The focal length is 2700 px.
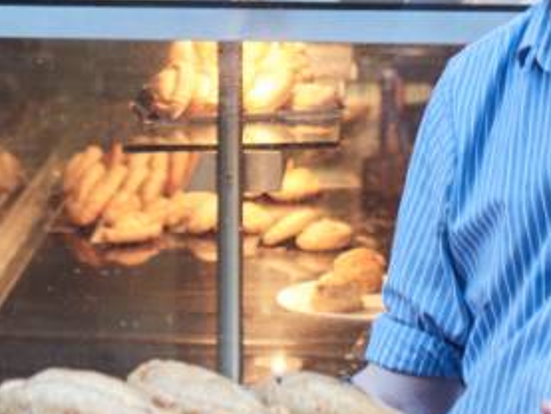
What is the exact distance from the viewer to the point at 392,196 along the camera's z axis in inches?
149

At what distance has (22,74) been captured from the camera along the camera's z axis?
3.65 m

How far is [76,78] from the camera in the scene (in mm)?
3643

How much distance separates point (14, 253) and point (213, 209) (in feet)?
0.93

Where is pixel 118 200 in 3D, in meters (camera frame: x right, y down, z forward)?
(-0.22, -0.01, 3.74)

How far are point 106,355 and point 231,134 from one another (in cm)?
35

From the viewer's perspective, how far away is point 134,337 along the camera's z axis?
12.1 feet

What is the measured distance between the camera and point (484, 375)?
7.87 ft

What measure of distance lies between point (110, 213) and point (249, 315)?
239 mm

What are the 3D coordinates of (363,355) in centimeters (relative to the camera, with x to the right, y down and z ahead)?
(12, 20, 372)

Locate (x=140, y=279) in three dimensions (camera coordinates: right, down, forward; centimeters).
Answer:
(-19, 10, 374)

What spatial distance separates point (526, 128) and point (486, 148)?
62 millimetres

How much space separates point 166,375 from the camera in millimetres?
2507

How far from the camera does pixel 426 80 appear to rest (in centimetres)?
371

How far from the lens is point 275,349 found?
3.71m

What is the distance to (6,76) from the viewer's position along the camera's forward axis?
3647 mm
